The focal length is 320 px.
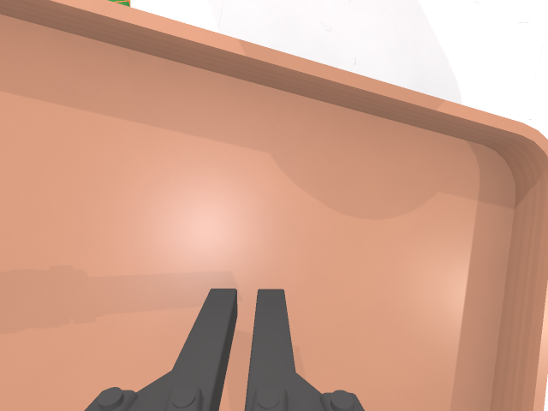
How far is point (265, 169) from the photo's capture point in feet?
0.42

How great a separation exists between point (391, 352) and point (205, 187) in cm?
10.3

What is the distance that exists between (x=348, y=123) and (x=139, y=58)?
8.6 centimetres

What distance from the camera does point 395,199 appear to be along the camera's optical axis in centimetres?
13.9

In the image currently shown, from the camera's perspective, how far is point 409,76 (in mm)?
146

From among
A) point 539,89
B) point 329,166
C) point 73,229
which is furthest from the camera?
point 539,89

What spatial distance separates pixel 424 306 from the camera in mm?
140

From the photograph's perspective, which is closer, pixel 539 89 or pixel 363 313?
pixel 363 313

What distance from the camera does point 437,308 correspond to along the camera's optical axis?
0.14m

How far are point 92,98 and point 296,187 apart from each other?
0.08 meters

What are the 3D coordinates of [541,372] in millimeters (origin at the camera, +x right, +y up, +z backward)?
(107, -67, -128)

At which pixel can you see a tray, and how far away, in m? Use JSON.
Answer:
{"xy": [250, 201], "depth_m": 0.126}

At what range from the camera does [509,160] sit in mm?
150

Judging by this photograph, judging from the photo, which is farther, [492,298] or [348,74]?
[492,298]

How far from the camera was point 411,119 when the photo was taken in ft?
0.45

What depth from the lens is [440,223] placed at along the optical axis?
143 millimetres

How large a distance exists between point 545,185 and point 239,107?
0.14 m

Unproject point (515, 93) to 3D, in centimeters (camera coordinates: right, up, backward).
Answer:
(11.9, 5.5, -15.8)
